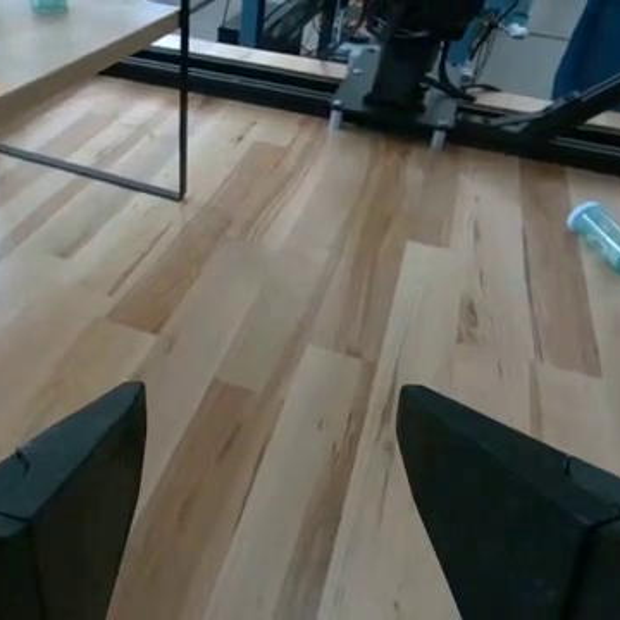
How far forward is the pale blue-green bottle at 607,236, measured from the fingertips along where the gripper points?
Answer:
33.2 cm
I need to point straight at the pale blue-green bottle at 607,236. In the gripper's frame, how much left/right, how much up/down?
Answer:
right 28.1 cm, then down 3.5 cm
